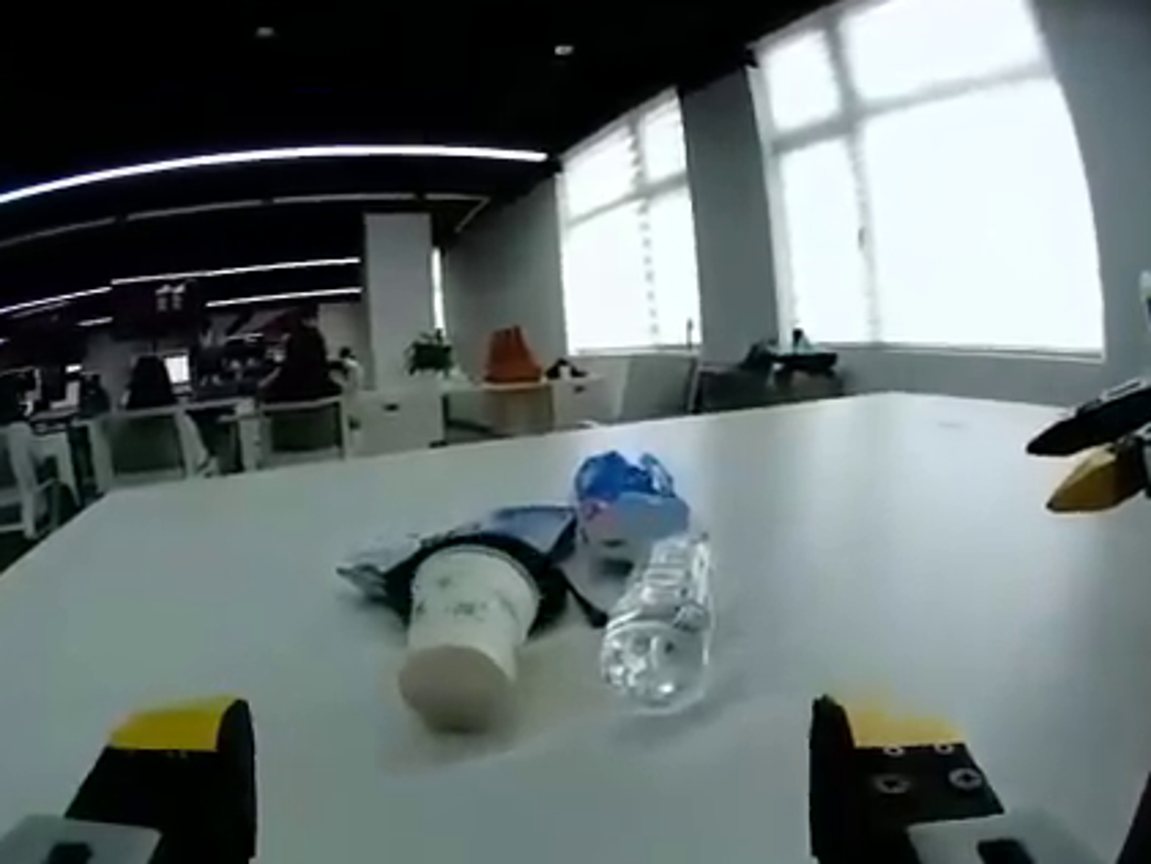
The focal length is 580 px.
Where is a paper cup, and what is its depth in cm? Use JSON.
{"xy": [474, 611], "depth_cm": 27.6}
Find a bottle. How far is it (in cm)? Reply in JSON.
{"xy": [660, 619], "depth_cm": 26.4}
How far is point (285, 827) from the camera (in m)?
0.185
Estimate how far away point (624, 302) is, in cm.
438.9
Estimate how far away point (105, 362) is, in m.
2.832
